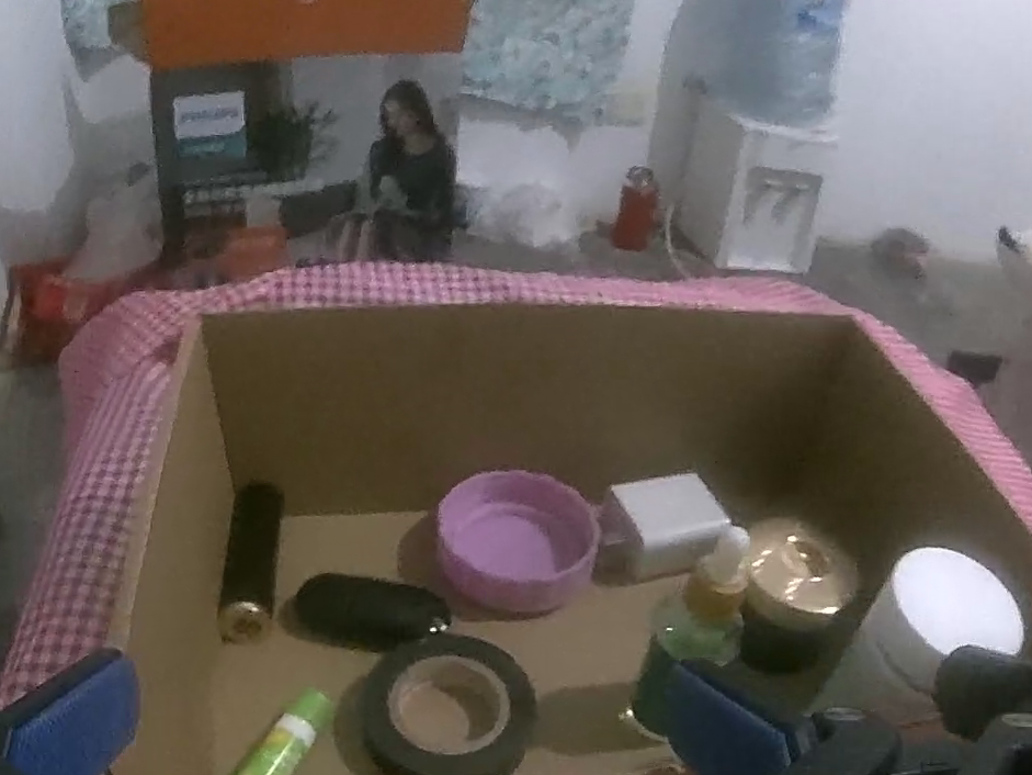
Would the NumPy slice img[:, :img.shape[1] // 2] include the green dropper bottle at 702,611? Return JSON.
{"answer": "no"}
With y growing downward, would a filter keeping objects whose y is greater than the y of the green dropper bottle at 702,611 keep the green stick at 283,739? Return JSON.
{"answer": "yes"}
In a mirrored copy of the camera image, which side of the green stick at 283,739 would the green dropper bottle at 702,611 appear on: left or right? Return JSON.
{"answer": "left"}
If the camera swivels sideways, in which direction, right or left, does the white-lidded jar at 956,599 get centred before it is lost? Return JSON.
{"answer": "right"}
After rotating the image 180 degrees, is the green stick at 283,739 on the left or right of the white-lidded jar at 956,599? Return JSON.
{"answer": "right"}
